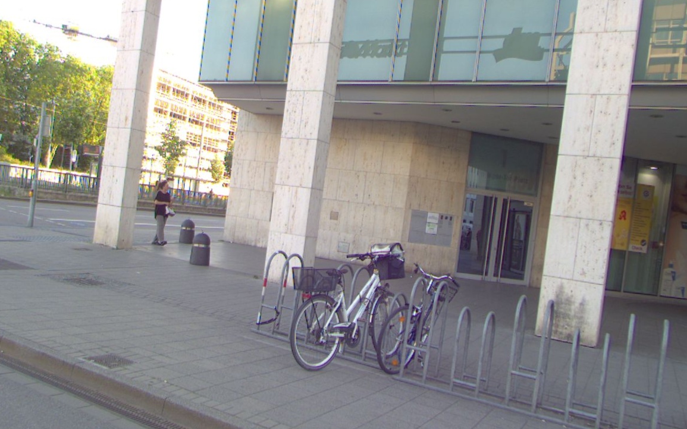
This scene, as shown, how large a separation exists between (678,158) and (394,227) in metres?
8.33

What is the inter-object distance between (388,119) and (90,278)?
10.0 m

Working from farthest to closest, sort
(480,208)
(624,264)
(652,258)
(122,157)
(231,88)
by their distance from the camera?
(480,208)
(652,258)
(624,264)
(231,88)
(122,157)

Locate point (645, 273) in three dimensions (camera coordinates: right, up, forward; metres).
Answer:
(10.33, -1.94, 21.50)

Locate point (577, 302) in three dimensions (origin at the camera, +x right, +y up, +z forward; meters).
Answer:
(3.50, -1.28, 9.28)

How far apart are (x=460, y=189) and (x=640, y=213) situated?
19.3 feet

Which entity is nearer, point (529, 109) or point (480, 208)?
point (529, 109)

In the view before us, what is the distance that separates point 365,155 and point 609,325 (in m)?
8.10

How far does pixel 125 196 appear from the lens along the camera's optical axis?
536 inches

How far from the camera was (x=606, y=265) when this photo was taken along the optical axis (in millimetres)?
9150

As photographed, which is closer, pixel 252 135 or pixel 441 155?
pixel 441 155

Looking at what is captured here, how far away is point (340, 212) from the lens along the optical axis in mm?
17794

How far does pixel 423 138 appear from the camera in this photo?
1713 centimetres

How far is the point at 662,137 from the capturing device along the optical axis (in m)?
15.1

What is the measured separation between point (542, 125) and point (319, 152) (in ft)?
22.0

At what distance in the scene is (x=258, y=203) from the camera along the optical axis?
1885 centimetres

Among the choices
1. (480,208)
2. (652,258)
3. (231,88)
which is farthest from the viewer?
(480,208)

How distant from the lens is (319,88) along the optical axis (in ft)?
37.3

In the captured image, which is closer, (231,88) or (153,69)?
(153,69)

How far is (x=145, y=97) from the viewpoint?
1383 centimetres

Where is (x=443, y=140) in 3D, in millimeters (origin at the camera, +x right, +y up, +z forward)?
(2822, 2050, 17290)

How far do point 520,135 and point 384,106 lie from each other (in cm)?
433

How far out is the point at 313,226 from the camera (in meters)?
11.6
